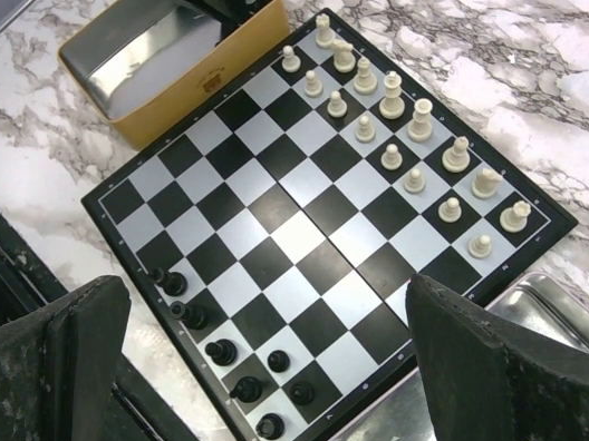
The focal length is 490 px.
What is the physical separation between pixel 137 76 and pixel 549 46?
37.3 cm

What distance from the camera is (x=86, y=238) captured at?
16.70 inches

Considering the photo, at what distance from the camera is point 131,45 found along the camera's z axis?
18.88 inches

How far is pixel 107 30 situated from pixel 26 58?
0.122 metres

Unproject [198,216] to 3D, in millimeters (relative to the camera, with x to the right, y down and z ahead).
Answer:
(-79, -3, 394)

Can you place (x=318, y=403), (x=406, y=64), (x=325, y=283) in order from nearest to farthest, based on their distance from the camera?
(x=318, y=403) < (x=325, y=283) < (x=406, y=64)

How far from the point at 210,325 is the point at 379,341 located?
0.411 ft

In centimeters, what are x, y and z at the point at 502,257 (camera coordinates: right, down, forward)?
(14.6, 2.6, 34.4)

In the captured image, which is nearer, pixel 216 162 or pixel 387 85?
pixel 387 85

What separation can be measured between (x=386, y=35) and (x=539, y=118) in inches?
5.93

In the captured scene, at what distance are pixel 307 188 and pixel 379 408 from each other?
0.170 meters

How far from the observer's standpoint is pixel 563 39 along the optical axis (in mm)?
410

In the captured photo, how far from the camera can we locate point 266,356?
348mm

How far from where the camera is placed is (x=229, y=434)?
350mm

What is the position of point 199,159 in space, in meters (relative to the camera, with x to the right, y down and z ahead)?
(-0.082, -0.052, 0.412)

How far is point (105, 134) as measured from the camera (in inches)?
18.06

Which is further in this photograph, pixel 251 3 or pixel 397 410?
pixel 251 3

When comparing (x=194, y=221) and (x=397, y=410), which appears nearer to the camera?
(x=397, y=410)

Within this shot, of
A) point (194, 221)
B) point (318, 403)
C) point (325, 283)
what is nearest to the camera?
point (318, 403)

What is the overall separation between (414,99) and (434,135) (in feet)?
0.119

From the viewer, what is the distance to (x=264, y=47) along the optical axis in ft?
1.431

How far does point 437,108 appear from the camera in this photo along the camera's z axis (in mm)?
391

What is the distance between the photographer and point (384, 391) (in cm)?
33.0
